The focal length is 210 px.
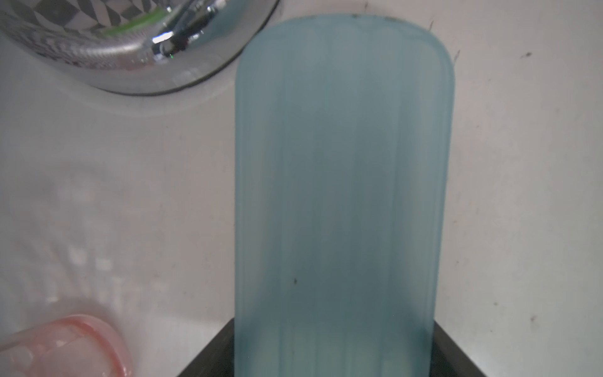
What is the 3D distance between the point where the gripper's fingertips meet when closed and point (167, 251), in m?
0.077

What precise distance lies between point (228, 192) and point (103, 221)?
0.221 ft

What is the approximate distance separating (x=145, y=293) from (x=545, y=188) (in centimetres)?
19.2

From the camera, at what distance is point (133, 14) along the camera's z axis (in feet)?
0.278

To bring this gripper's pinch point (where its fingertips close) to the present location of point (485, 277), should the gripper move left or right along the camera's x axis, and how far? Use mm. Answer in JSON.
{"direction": "right", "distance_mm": 77}

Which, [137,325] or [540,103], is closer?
[540,103]

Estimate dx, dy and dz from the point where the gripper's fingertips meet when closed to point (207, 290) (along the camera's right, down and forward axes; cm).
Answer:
(-5.2, -0.6, 0.9)

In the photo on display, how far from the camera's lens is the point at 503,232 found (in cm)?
9.2

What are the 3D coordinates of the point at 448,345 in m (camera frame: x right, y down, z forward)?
(0.045, 0.046, 0.069)

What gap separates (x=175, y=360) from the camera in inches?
4.27

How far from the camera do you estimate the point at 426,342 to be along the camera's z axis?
7.1cm

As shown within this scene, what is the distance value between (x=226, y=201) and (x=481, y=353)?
0.135m

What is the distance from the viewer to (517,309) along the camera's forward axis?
0.306 ft

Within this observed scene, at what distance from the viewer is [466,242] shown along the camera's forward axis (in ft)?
0.306

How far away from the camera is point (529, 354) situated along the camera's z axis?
0.094 metres

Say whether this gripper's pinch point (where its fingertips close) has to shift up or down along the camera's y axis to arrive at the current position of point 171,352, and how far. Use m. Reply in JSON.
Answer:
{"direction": "down", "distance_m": 0.025}

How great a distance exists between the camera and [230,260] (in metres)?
0.103

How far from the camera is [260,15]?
0.295 feet

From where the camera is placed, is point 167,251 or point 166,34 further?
point 167,251

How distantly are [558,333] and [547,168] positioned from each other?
6.9 centimetres

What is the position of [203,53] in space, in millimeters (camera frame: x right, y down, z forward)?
(-45, -56, 88)

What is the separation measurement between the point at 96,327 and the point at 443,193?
0.583ft

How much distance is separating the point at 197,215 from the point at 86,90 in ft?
0.262

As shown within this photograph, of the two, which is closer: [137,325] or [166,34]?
[166,34]

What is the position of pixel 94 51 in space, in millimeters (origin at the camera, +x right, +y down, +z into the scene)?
(-89, -55, 86)
